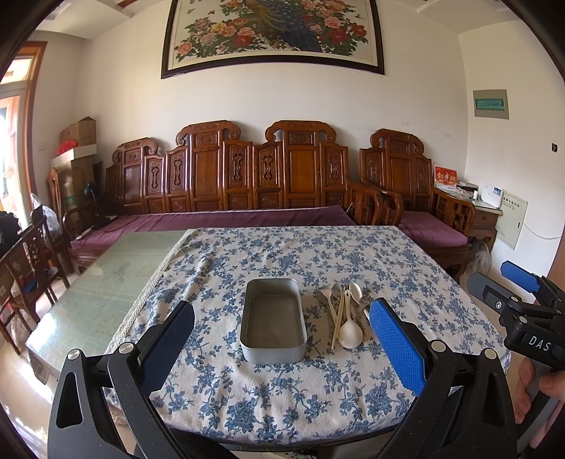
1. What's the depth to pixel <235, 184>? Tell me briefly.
Depth: 153 cm.
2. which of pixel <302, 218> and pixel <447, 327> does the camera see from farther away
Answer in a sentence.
That's pixel <302, 218>.
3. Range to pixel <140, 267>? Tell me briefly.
About 65 cm.
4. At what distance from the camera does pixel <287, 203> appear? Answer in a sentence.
It's about 157 cm away.
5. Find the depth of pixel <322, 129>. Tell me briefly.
About 143 cm from the camera.
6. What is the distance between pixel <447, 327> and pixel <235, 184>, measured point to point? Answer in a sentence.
It comes to 150 cm.
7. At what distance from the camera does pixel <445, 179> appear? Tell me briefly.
Somewhere near 149 cm.
